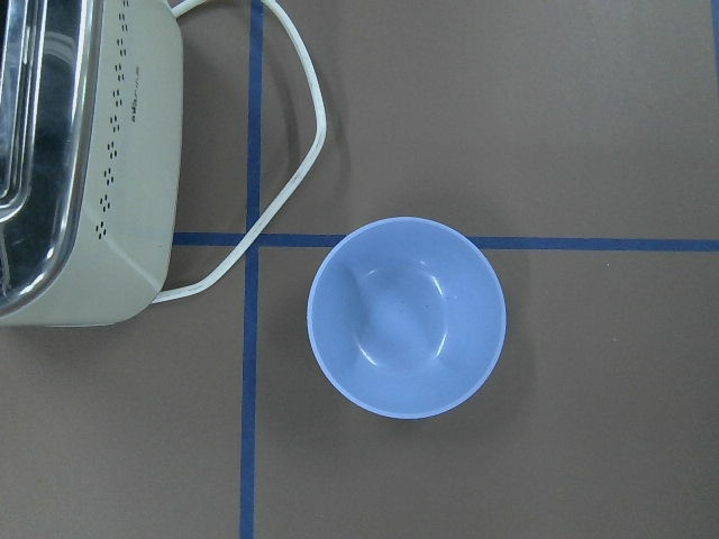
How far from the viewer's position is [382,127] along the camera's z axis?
42.4 cm

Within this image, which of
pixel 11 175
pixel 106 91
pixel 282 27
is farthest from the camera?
pixel 282 27

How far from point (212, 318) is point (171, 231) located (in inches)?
2.84

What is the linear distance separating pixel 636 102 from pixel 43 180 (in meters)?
0.45

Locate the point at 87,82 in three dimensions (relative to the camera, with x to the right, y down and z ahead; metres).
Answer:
(-0.130, -0.090, 0.247)

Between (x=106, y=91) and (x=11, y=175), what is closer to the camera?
(x=11, y=175)

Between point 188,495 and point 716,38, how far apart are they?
580 mm

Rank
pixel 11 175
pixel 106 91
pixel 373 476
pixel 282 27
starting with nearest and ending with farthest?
1. pixel 11 175
2. pixel 106 91
3. pixel 373 476
4. pixel 282 27

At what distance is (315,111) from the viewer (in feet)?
1.38

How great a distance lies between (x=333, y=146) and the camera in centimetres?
42.0

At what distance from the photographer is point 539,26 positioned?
443 millimetres

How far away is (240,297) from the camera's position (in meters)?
0.40

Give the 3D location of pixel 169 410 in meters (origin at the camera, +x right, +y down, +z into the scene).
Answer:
(-0.142, 0.104, 0.389)

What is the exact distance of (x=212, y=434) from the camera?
0.39 meters

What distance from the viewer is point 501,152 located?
43.0cm

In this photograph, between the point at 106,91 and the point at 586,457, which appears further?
the point at 586,457

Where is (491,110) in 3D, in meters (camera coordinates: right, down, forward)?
(0.109, -0.134, 0.433)

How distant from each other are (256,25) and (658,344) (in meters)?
0.42

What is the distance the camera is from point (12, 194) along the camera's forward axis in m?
0.24

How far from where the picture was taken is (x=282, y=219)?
1.351 feet

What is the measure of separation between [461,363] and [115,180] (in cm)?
25.9

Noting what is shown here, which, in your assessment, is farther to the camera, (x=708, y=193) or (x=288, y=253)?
(x=708, y=193)

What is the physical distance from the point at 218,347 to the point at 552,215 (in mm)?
287
